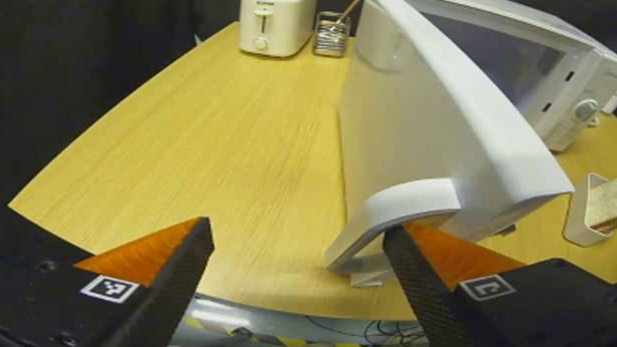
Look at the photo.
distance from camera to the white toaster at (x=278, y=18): 51.8 centimeters.
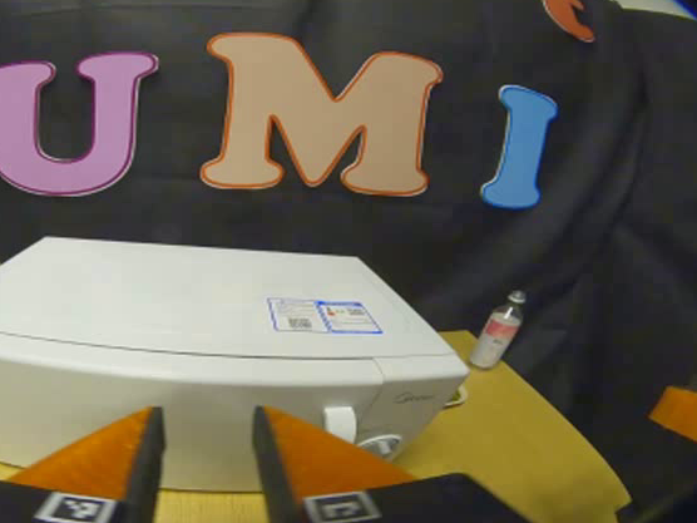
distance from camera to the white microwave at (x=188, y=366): 21.8 centimeters.
